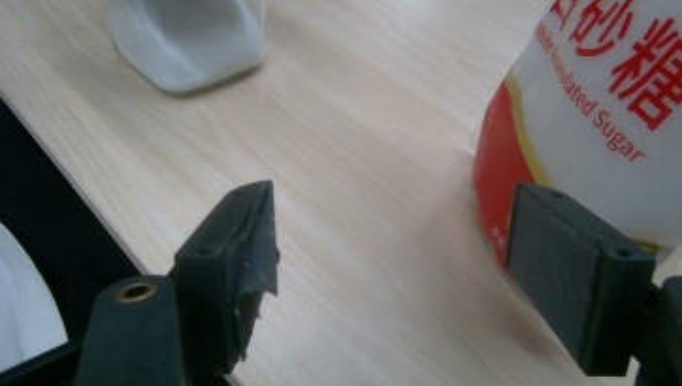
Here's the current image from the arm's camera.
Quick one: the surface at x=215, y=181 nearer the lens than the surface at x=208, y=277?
No.
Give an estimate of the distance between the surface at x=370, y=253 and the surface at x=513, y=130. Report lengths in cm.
~8.0 cm.
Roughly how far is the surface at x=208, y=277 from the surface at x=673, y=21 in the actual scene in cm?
~12.3 cm.
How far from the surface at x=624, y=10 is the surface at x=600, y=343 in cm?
~9.4 cm.
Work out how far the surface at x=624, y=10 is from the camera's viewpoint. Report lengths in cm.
~11.1 cm.
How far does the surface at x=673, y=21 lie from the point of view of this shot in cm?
~9.8 cm.
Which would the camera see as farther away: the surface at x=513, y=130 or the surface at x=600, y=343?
The surface at x=513, y=130.
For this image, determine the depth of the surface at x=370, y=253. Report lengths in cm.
~18.6 cm.
